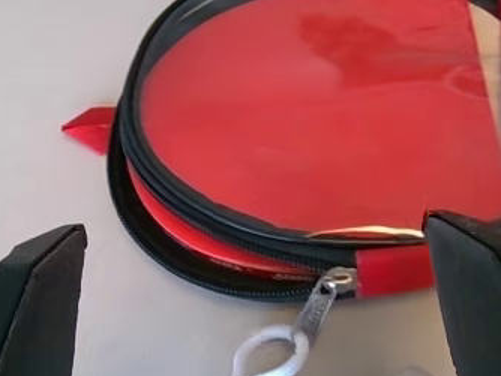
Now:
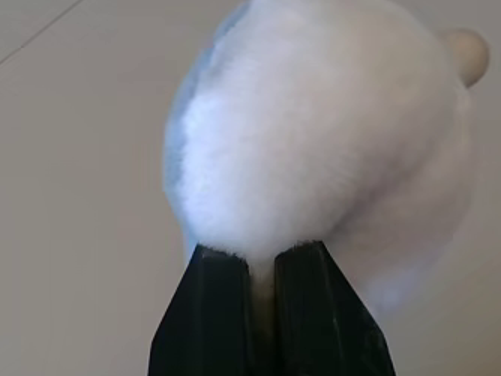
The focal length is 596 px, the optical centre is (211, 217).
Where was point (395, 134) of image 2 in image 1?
out of view
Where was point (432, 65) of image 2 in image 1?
out of view
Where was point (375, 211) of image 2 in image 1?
out of view
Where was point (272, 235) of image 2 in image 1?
out of view
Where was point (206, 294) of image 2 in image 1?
on the gripper
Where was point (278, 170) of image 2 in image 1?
out of view
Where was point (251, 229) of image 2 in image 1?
out of view
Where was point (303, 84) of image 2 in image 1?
out of view
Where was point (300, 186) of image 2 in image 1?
out of view
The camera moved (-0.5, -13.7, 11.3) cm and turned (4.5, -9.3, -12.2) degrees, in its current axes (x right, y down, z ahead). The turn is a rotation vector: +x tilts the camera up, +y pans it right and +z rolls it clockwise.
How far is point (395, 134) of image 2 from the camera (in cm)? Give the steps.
Match in image 1: out of view, so can't triangulate
Depth by eye ≈ 11.1 cm
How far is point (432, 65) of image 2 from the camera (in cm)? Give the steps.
Match in image 1: out of view, so can't triangulate
Depth by eye ≈ 11.4 cm
